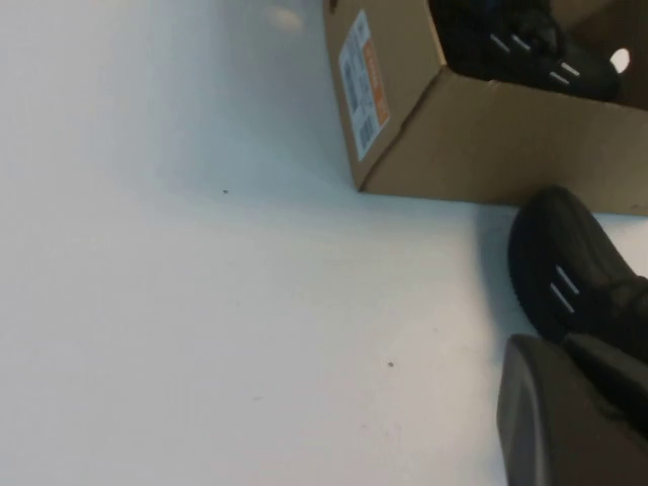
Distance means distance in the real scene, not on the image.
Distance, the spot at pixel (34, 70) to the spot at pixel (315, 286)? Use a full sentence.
The real-world distance between the spot at pixel (34, 70) and the spot at pixel (315, 286) is approximately 23.5 cm.

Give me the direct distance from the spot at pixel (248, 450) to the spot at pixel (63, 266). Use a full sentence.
Measured in 3D, the distance from the spot at pixel (248, 450) to the spot at pixel (63, 266) is 14.8 cm.

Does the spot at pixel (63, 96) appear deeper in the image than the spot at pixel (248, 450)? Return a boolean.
true

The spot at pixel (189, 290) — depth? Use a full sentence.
The depth of the spot at pixel (189, 290) is 37.4 cm.

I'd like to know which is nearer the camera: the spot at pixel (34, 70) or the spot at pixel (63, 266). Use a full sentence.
Of the spot at pixel (34, 70) and the spot at pixel (63, 266), the shallower in depth is the spot at pixel (63, 266).

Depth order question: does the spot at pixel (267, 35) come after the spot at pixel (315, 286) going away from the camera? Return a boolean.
true

